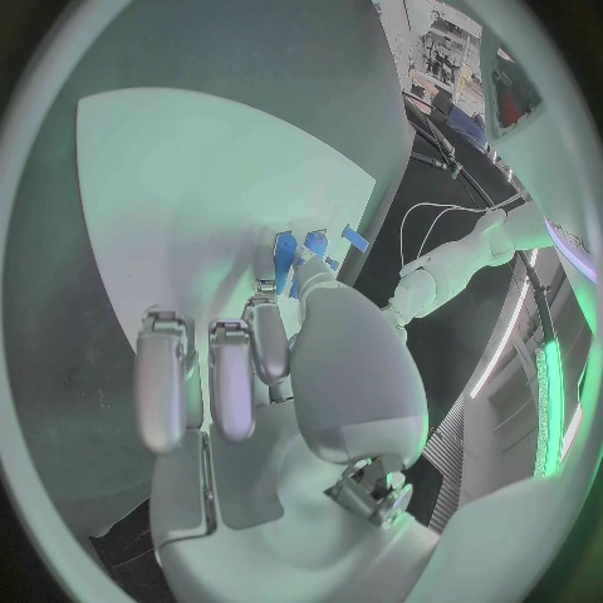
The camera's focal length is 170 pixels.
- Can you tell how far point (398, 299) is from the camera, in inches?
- roughly 14.8 inches
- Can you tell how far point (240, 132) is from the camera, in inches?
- roughly 3.0 inches
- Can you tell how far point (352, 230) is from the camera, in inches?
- roughly 10.0 inches
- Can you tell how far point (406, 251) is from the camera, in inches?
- roughly 25.8 inches
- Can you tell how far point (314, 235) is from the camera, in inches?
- roughly 6.2 inches
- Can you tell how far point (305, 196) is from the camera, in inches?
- roughly 6.0 inches
